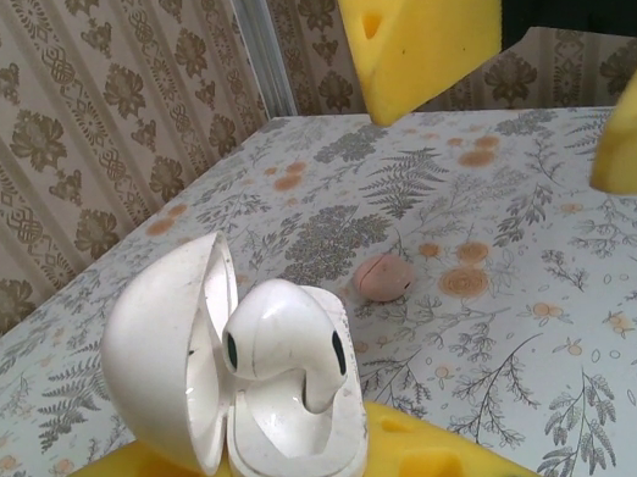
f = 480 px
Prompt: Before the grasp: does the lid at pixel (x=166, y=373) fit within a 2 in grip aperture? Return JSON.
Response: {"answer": true}

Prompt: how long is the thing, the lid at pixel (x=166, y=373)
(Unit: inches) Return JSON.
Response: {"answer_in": 1.3}

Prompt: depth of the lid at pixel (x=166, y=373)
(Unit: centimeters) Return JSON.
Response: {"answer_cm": 6.4}

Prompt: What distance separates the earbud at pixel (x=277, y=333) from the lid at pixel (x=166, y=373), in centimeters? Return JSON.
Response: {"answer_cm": 1.7}

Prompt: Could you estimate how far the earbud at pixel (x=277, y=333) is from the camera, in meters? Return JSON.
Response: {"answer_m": 0.070}

